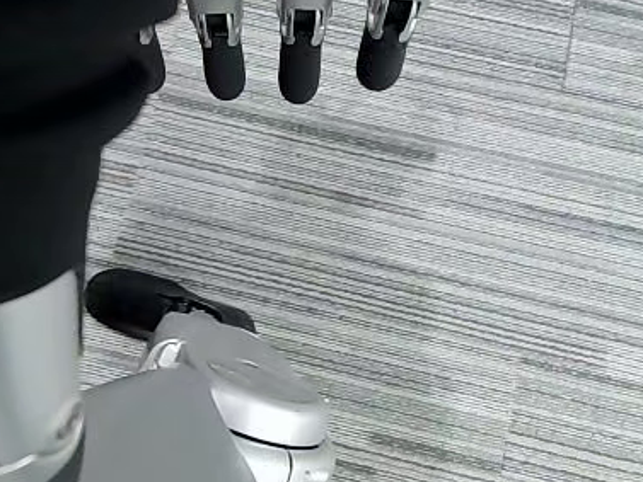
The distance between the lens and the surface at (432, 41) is 64.0 centimetres.
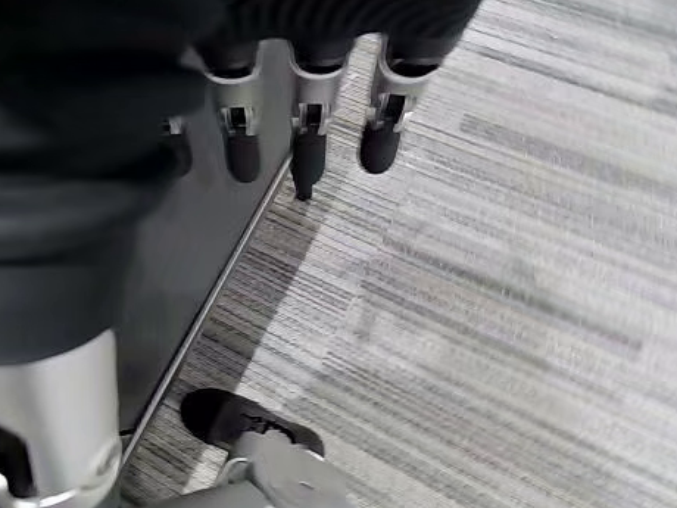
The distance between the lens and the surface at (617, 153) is 68.0 centimetres.
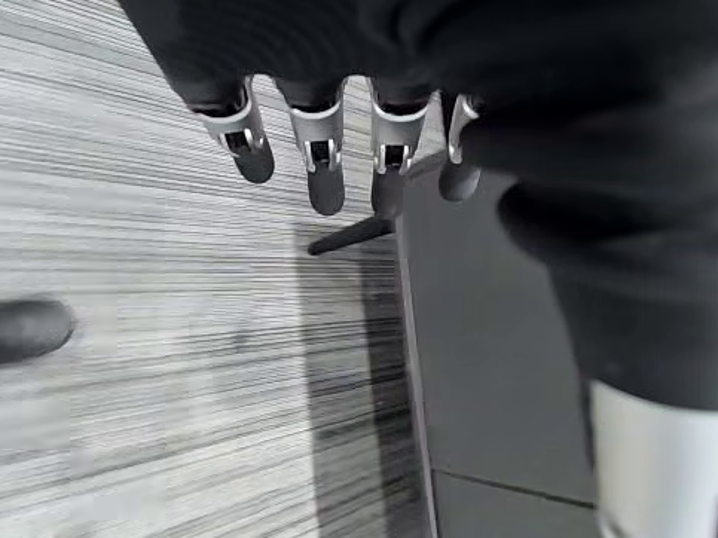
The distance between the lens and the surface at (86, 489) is 54.4 centimetres.
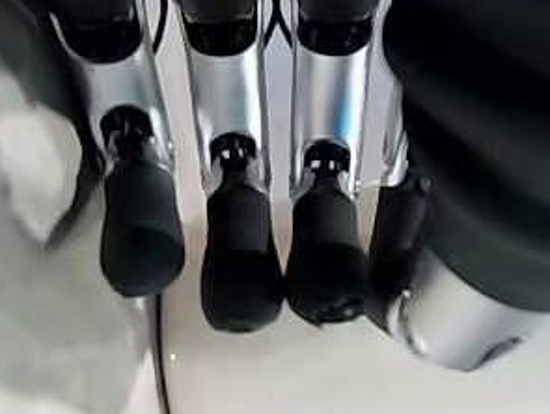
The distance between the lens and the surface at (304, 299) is 12.7 centimetres.
